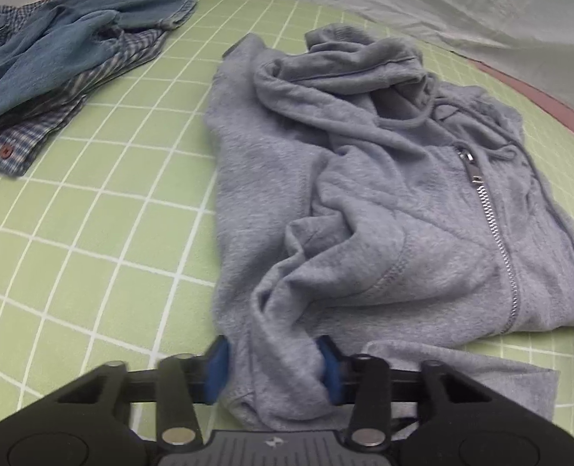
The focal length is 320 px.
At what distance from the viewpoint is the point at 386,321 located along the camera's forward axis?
6.10 inches

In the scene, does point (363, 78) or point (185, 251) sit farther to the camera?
point (363, 78)

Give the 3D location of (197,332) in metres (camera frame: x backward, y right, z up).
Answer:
(-0.165, -0.049, -0.054)

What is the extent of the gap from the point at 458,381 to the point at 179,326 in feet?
0.464

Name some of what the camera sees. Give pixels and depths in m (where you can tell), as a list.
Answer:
- crumpled grey zip-up hooded sweatshirt [382,221]
- green white-gridded mat [72,221]: 0.185 m

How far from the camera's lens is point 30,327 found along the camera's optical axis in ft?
0.474

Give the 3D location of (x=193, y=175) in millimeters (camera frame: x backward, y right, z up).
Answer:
(-218, -65, 42)

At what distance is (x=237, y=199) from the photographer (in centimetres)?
18.2

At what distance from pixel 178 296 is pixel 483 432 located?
16.2 cm

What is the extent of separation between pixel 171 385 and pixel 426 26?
61.0 centimetres

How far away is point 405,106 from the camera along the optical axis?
0.242 m

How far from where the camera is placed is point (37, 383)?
0.424ft

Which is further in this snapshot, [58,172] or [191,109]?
[191,109]

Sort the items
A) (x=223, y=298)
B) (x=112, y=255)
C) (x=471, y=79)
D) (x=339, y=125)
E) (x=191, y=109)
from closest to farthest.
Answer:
(x=223, y=298) < (x=112, y=255) < (x=339, y=125) < (x=191, y=109) < (x=471, y=79)

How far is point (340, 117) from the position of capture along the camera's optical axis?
0.213 metres

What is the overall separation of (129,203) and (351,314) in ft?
0.517

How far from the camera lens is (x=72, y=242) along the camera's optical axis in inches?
6.99

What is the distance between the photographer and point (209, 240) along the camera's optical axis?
19.5 cm
